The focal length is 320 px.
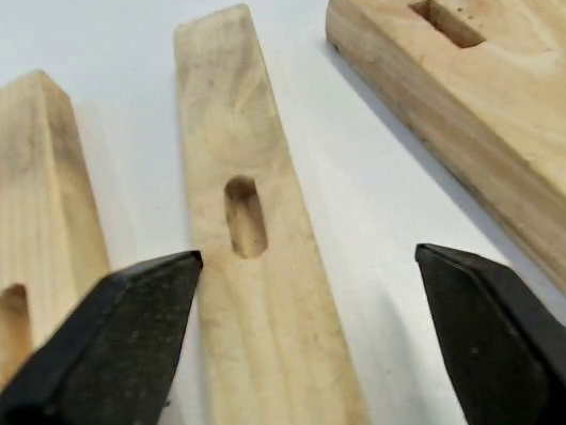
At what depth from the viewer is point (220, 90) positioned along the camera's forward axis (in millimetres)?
150

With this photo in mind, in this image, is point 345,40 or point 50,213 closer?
point 50,213

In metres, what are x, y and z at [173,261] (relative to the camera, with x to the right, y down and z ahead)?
(-0.028, 0.012, 0.082)

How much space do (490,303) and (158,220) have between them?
12.6 centimetres

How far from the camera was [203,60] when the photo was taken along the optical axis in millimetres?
163

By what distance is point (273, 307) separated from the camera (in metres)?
0.096

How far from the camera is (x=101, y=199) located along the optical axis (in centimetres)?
15.1

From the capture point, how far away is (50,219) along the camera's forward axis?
12.0 centimetres

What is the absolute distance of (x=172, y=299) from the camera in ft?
0.259

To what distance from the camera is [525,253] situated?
0.114 m

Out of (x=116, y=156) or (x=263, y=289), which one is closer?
(x=263, y=289)

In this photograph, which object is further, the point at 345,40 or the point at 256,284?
the point at 345,40

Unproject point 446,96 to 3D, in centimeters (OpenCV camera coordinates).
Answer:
(6.2, -4.3, 12.7)

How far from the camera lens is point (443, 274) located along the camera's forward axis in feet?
0.258

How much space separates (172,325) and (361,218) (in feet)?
0.277

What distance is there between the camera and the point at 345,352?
8.7cm

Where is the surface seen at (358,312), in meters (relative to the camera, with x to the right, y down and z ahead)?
(0.027, 0.035, 0.111)

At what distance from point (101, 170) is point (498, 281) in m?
0.166

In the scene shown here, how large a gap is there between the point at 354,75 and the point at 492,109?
3.13 inches

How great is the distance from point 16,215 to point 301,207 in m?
0.109

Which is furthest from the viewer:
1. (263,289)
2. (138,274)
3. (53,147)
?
(53,147)

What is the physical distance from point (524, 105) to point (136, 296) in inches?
5.42

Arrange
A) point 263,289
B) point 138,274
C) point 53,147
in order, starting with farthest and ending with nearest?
point 53,147 → point 263,289 → point 138,274
